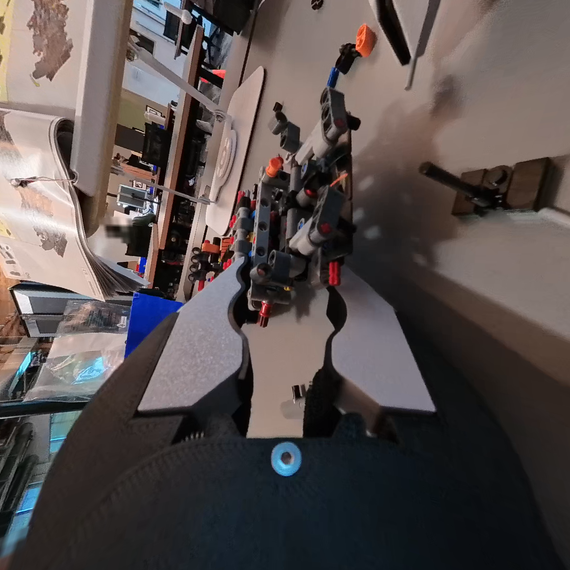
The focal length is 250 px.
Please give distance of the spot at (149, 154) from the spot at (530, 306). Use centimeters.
393.3 cm
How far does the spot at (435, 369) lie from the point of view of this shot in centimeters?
7.1 cm
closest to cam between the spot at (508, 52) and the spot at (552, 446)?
The spot at (552, 446)
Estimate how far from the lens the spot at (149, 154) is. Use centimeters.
317.5 cm
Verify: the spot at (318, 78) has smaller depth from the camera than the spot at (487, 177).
No
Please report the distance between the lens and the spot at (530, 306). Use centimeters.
7.7 cm
